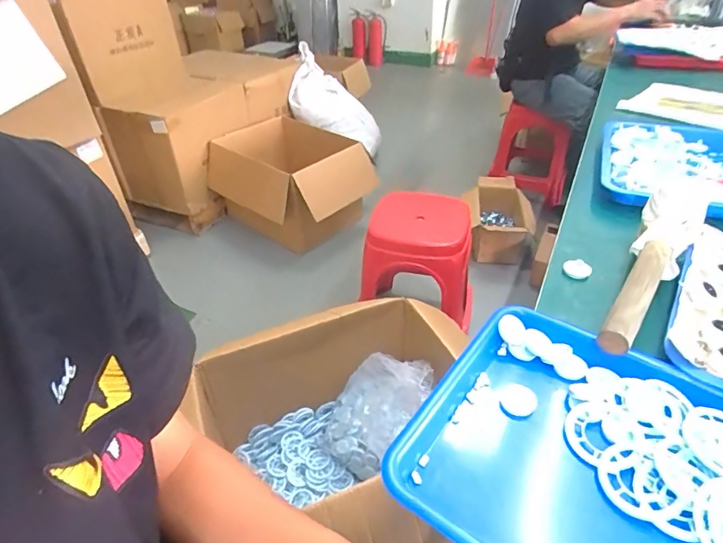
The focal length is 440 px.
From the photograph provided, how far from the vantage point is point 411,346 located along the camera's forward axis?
0.973m

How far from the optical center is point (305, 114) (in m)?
2.420

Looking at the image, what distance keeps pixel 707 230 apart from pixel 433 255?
625mm

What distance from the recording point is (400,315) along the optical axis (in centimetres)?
98.1

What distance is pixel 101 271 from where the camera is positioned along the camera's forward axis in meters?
0.245

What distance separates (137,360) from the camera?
28.2cm

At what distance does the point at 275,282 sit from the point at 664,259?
166.8 cm

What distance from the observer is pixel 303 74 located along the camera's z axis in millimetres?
2407

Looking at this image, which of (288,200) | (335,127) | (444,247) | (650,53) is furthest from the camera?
(335,127)

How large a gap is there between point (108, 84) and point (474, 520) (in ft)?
6.559

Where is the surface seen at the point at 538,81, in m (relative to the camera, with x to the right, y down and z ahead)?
(0.685, -0.734, 1.708)

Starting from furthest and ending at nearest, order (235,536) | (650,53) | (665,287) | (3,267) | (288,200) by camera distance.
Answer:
(288,200)
(650,53)
(665,287)
(235,536)
(3,267)

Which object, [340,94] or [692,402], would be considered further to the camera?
[340,94]

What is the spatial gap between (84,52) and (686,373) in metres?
2.148

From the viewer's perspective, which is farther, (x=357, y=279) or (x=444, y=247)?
(x=357, y=279)

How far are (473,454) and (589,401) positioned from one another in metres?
0.116

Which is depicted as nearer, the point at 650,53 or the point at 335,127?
the point at 650,53

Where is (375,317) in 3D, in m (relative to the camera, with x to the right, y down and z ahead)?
(0.032, 0.106, 1.011)

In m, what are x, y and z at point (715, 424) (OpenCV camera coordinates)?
(0.293, 0.127, 0.366)

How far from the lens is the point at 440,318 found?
1058 millimetres

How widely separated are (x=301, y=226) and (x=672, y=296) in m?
1.442

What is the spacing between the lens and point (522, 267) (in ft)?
5.518

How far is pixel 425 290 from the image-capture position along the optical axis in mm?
1568
